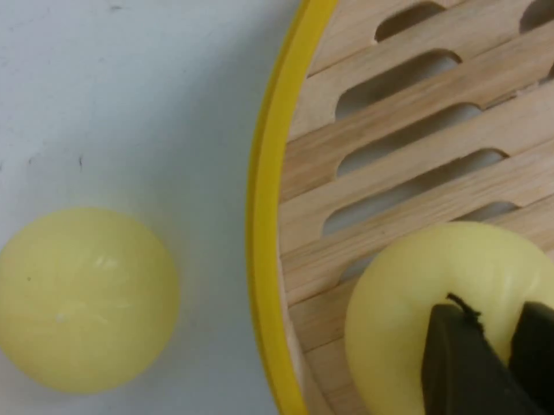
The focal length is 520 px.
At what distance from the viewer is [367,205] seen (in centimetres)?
14.4

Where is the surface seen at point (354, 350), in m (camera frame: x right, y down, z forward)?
(0.019, 0.035, 0.128)

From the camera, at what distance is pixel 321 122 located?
141mm

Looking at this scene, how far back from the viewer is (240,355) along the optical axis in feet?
0.592

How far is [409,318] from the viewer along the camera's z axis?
119mm

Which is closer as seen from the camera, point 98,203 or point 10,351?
point 10,351

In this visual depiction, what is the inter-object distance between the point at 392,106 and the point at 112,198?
0.320ft

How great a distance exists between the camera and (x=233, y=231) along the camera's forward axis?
0.176 meters

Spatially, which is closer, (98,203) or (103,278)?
(103,278)

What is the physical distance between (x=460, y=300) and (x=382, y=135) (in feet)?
0.165

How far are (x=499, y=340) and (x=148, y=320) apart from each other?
0.312 ft

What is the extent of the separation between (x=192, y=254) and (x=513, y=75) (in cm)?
11.2

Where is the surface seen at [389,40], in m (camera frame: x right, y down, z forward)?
(0.030, -0.044, 0.137)

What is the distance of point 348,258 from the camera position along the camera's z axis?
144mm

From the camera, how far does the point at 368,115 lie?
14.0cm

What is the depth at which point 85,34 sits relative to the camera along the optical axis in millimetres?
173

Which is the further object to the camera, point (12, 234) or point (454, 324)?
point (12, 234)
